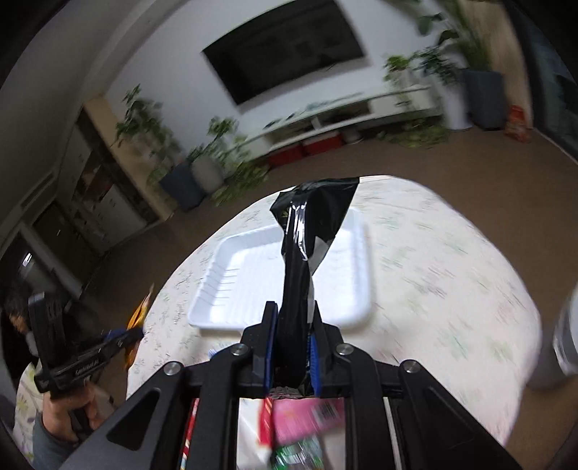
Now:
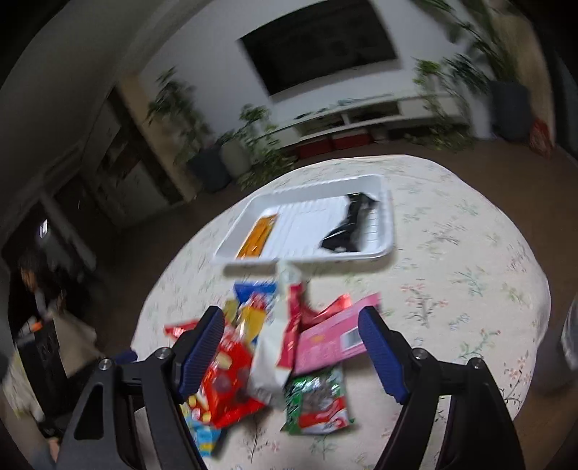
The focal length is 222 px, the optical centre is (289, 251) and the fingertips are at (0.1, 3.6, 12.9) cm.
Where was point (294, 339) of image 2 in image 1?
[270, 418]
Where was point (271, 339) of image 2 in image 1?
[248, 420]
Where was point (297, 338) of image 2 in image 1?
[272, 416]
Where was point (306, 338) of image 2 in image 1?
[280, 415]
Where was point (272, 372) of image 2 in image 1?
[254, 451]
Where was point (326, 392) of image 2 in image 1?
[307, 466]
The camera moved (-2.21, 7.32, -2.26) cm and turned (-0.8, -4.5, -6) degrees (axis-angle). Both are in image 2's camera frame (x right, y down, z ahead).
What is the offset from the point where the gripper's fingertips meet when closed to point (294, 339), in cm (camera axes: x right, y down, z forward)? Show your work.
In image 1: (270, 418)
Lens distortion: too large to triangulate
Depth ≈ 19.3 cm
Right of the camera ≈ 0.5 cm
Down from the camera ≈ 8.1 cm
Offset = (right, down, depth) - fingertips = (0.5, 8.1, 19.3) - (0.1, 3.6, 12.9) = (0.4, 4.5, 6.4) cm
Between the fingers? no
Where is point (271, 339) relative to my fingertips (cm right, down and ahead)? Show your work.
In image 1: (248, 420)
Lens distortion: too large to triangulate
Depth ≈ 19.9 cm
Right of the camera ≈ -1.8 cm
Down from the camera ≈ 8.4 cm
Offset = (right, down, depth) - fingertips = (-1.8, 8.4, 19.9) - (0.1, 3.6, 12.9) = (-1.9, 4.8, 7.0) cm
Between the fingers? no
